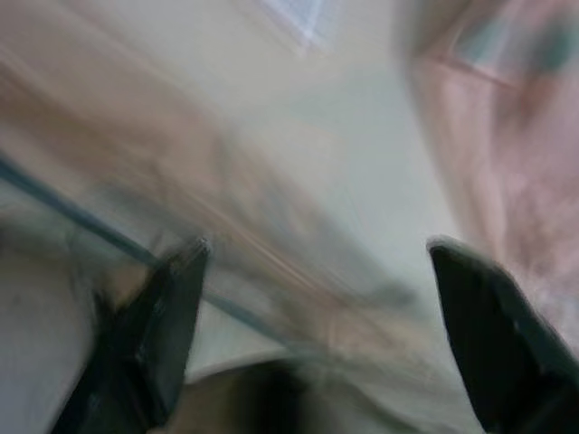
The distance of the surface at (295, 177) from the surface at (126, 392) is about 20 centimeters.
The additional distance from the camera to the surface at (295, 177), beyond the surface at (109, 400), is 19 centimeters.
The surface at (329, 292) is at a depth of 37 centimeters.
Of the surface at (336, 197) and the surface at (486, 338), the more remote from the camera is the surface at (336, 197).
